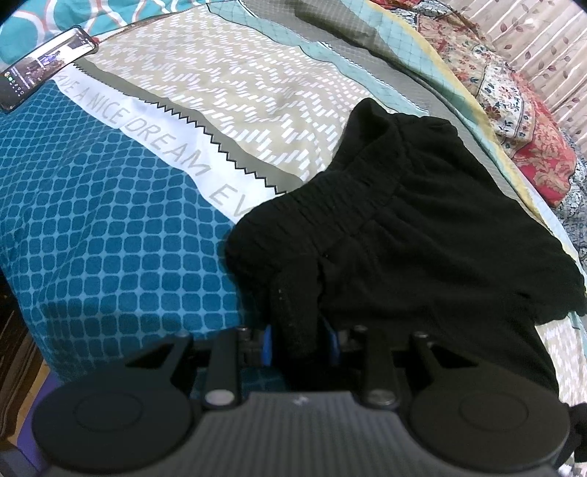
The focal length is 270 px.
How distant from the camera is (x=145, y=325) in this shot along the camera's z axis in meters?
0.121

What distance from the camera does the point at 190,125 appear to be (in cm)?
19.5

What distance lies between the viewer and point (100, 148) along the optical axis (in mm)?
158

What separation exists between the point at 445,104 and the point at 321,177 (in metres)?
0.468

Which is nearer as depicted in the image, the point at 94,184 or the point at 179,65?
the point at 94,184

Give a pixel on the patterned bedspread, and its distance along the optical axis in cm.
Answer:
(121, 235), 13.6 cm

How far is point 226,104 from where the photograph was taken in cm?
22.9

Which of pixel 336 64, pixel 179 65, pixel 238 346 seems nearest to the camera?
pixel 238 346

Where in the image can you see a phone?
[44, 69]

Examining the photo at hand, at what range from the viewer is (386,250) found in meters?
0.178

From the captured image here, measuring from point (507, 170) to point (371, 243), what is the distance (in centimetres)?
52.1

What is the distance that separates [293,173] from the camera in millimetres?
205

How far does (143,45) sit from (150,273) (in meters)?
0.334

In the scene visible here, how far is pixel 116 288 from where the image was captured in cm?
12.2

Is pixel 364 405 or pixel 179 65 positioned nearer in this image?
pixel 364 405

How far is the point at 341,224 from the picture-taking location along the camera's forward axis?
177 millimetres

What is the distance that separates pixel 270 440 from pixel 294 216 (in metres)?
0.133

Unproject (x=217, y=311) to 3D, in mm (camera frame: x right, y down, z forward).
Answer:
(-45, 32, 142)

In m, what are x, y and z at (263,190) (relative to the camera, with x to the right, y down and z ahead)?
(-0.026, -0.044, 0.192)
